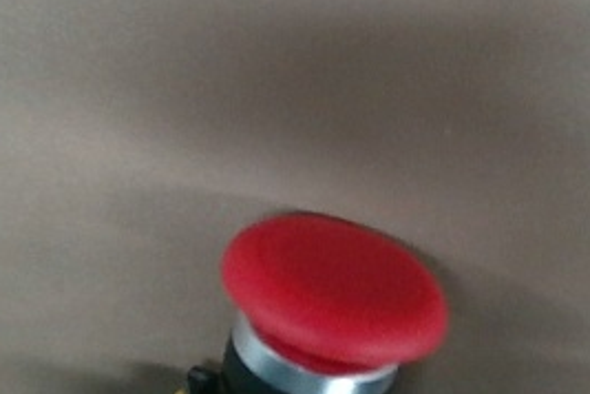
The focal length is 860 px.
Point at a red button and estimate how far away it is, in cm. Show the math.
Position in the image: (330, 288)
Edge pixels: (230, 245), (434, 347)
Span in pixels = sqrt((434 - 230)**2 + (347 - 245)**2) = 228 px
Real span ~ 3.9 cm
Depth = focal length * real span / span in pixels = 860 * 3.9 / 228 = 14.7 cm
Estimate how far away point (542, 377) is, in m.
0.166
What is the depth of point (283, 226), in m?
0.155
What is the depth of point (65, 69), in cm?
15.8
